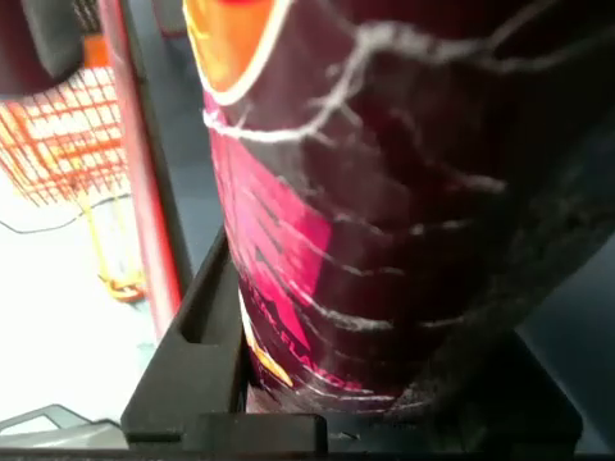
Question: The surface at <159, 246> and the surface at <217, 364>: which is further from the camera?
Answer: the surface at <159, 246>

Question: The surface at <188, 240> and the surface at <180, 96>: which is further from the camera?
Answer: the surface at <180, 96>

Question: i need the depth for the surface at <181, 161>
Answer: 25.6 cm

